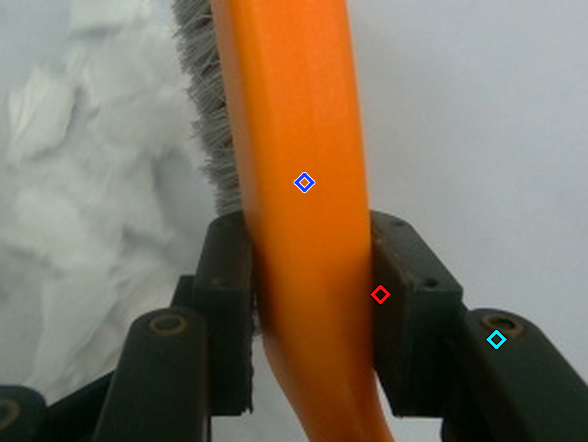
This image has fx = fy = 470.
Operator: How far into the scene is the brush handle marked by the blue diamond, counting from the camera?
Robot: Approx. 3.3 in.
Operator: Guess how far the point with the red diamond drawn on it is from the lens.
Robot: Approx. 3.4 in.
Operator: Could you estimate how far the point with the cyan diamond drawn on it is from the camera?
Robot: Approx. 2.7 in.
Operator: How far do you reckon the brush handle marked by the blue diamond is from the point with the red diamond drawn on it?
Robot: Approx. 1.0 in.
